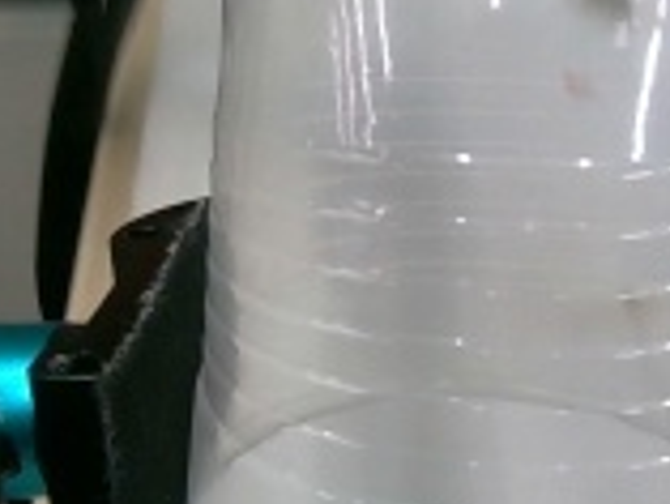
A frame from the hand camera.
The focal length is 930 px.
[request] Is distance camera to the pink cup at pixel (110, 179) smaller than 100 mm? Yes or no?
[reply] I'd need a view that shows the pink cup, and this one doesn't.
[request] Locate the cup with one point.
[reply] (535, 32)
